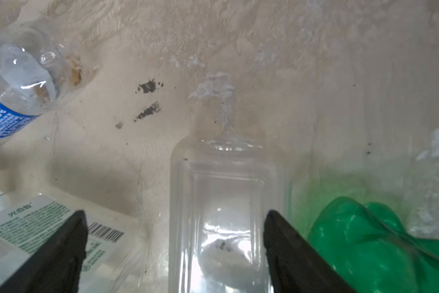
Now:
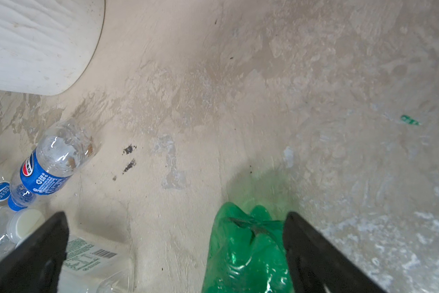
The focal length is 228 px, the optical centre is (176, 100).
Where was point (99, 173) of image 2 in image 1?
[92, 114]
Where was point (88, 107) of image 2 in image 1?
[73, 7]
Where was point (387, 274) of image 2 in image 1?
out of view
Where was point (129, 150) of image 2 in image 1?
[150, 87]
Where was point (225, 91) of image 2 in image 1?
[348, 22]
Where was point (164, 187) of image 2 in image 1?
[208, 152]
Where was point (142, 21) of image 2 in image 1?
out of view
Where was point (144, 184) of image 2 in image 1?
[172, 142]
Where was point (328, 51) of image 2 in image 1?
out of view
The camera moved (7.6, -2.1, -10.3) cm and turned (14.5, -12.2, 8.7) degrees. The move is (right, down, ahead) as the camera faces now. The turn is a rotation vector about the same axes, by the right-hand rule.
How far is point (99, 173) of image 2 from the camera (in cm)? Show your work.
Same point in image 1: (92, 114)
Lens distortion: small, but non-square pixels can throw off triangulation
Estimated depth ≈ 29.7 cm
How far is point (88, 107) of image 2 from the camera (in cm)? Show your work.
Same point in image 1: (73, 7)
Lens distortion: small, but non-square pixels can throw off triangulation
Estimated depth ≈ 32.9 cm
